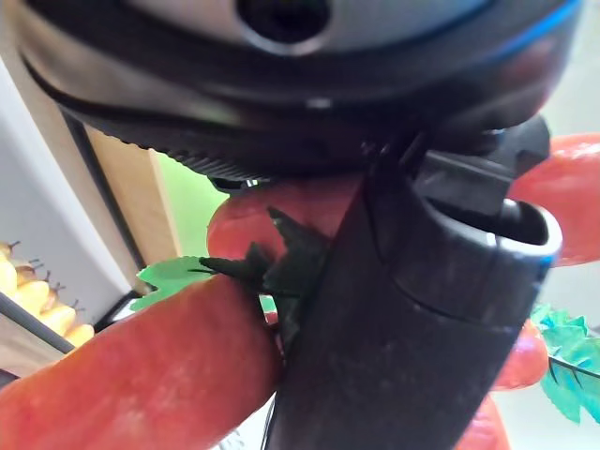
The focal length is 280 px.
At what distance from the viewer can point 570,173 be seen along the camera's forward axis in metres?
0.06

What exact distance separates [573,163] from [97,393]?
0.11 metres

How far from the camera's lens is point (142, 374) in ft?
0.18

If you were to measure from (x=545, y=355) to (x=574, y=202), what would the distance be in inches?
2.95

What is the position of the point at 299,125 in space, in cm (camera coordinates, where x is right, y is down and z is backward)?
(-0.2, -2.2, -5.3)

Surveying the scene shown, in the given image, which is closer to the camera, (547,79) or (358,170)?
(547,79)

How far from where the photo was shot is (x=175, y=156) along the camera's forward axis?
66 mm

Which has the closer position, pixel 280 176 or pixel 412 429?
pixel 412 429

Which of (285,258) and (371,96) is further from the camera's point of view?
(285,258)

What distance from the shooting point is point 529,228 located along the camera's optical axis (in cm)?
5.0

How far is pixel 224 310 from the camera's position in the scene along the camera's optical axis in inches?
2.51

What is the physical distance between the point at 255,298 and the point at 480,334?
0.05 metres

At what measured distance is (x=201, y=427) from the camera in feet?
0.19

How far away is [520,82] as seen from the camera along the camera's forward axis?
0.148 feet

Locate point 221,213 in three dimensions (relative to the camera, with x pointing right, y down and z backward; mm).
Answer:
(-28, -8, -86)

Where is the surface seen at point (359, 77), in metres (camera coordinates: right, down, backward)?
(0.008, -0.026, -0.045)

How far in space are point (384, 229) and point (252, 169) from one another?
0.127 ft

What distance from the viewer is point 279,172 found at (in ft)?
0.24

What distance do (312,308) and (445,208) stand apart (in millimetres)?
33

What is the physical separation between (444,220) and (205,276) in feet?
0.25

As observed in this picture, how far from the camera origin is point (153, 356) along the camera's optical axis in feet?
0.18
